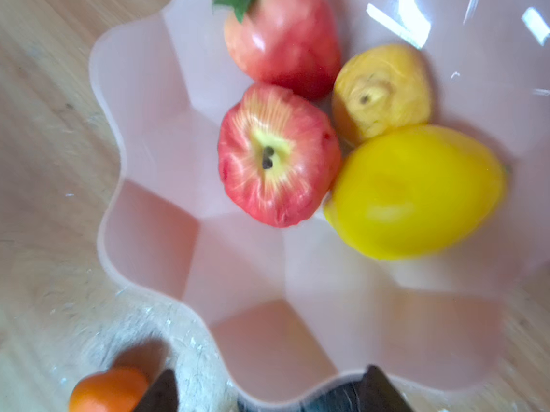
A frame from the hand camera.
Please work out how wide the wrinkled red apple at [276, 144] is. 62 mm
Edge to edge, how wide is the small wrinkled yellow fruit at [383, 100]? 53 mm
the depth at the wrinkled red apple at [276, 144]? 155 mm
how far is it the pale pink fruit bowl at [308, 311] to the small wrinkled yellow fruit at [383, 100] 116 mm
